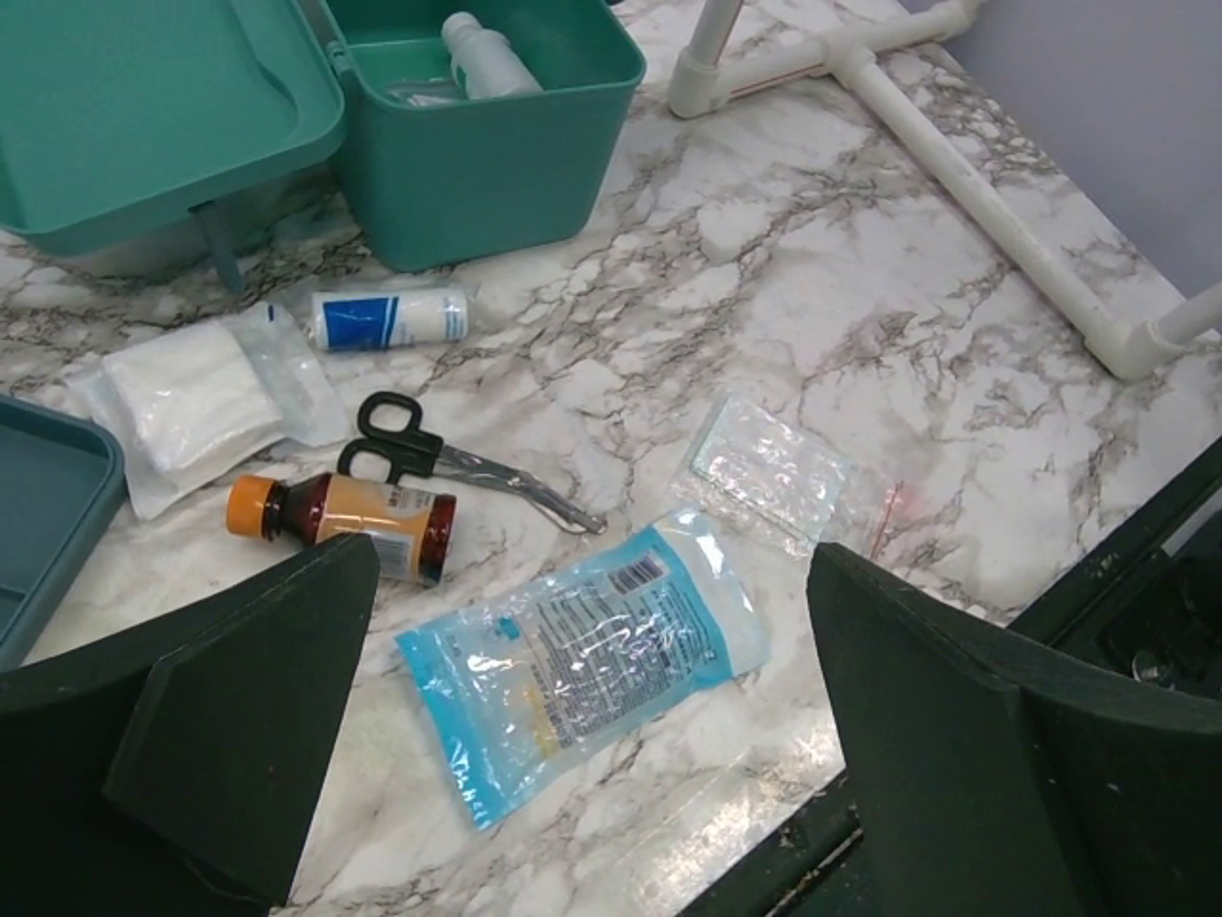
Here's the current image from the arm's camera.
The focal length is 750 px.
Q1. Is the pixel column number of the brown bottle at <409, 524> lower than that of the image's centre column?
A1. yes

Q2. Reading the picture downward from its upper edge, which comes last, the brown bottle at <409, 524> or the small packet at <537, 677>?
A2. the small packet

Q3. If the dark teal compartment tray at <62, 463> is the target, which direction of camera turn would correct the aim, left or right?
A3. left

